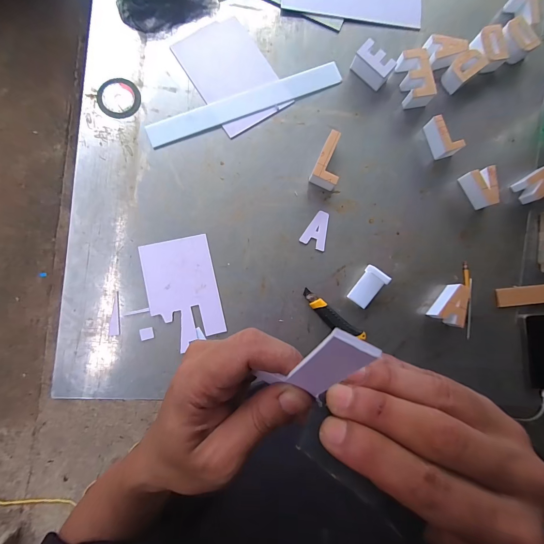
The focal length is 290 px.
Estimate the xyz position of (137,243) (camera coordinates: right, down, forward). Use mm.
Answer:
(-278, -59, 609)

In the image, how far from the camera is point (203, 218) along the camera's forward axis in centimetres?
63.1

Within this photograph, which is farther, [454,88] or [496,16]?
[496,16]

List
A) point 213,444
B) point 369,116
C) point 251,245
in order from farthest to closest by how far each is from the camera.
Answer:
point 369,116
point 251,245
point 213,444

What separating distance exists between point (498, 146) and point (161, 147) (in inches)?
31.49

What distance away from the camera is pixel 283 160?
66.5cm

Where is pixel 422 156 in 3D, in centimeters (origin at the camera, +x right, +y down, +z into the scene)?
(36.2, -27.8, 70.9)

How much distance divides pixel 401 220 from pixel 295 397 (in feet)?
2.054

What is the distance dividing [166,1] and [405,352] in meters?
0.936

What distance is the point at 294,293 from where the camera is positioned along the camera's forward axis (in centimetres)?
63.2

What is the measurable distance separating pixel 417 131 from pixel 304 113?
28.0 cm

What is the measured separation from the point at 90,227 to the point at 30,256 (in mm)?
1006

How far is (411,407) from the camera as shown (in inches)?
5.24

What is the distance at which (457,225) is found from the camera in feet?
2.284

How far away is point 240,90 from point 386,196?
40.9cm

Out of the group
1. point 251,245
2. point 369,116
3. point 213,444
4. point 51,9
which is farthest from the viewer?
point 51,9

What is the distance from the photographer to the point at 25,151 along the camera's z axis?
4.447 feet

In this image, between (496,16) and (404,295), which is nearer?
(404,295)

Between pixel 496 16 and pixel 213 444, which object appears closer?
pixel 213 444

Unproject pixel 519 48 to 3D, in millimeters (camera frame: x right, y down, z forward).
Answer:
(587, -530, 699)

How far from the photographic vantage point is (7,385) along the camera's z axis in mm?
1334

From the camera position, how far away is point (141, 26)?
2.158ft

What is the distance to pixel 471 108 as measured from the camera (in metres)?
0.721
